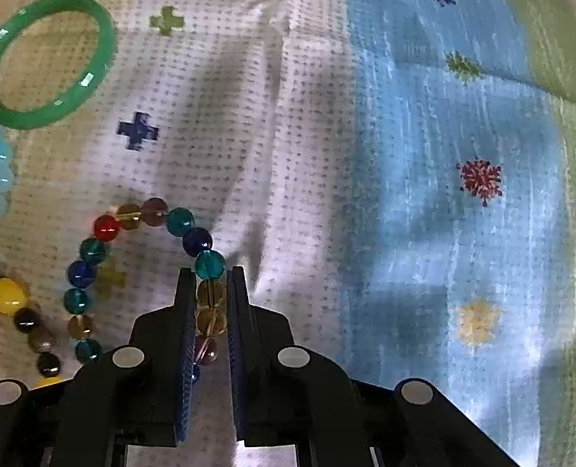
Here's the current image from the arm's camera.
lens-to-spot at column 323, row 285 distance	13.6 centimetres
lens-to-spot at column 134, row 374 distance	7.1 centimetres
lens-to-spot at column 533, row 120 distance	16.8 centimetres
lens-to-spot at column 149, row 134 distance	14.1 centimetres
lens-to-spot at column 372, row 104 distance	15.5 centimetres
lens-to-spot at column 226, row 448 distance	11.4 centimetres
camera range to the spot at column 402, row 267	14.1 centimetres
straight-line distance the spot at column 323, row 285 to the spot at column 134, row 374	7.7 centimetres
